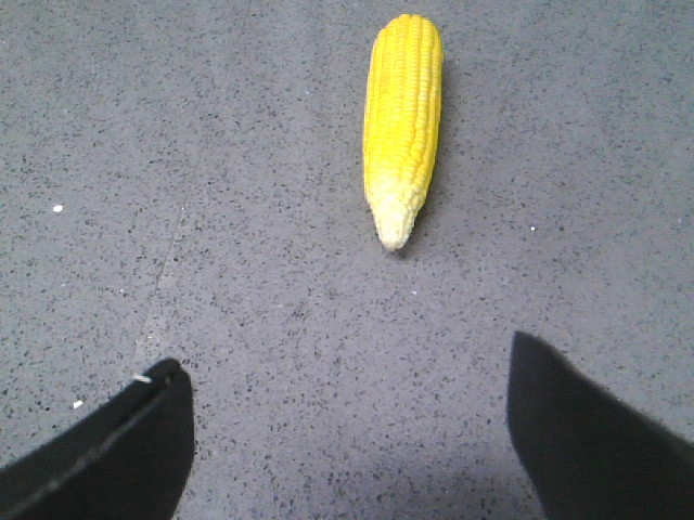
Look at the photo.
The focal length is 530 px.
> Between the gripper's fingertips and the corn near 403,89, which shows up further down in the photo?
the gripper's fingertips
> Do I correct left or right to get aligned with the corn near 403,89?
right
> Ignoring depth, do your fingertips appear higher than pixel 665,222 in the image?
no
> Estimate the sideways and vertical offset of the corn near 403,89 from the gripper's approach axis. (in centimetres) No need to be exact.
3 centimetres right; 5 centimetres up
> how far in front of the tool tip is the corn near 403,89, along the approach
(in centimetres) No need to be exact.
25 centimetres
